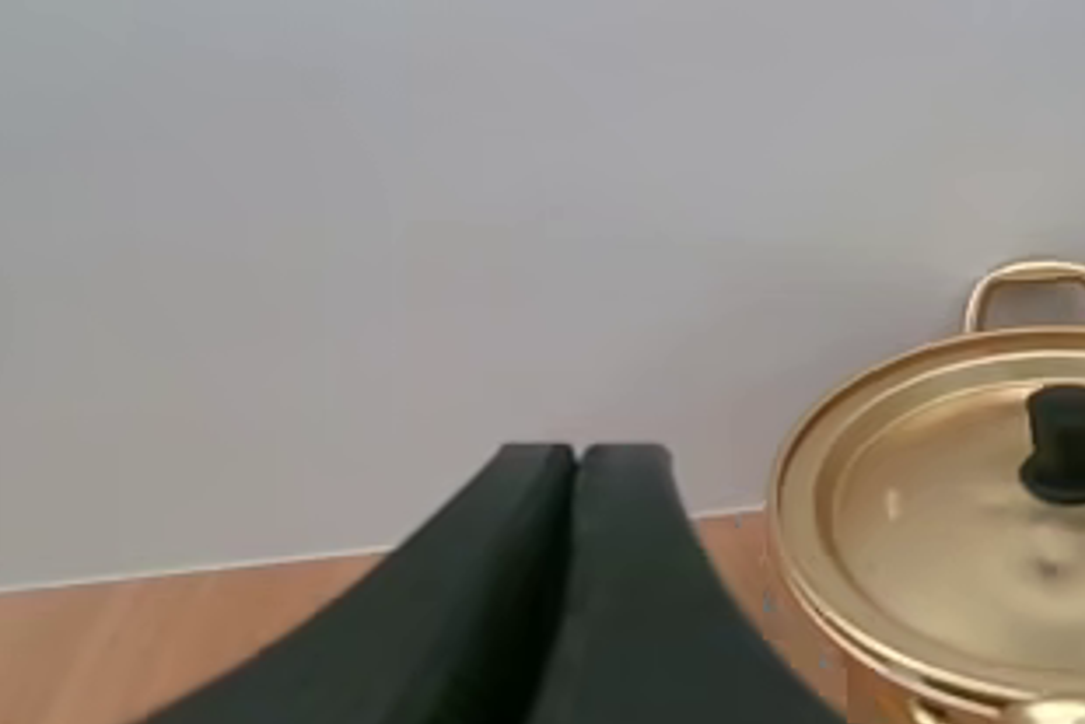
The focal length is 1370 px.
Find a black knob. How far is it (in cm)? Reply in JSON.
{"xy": [1069, 470], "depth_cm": 37.1}
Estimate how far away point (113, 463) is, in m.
0.484
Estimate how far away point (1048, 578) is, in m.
0.347
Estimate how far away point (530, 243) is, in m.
0.459
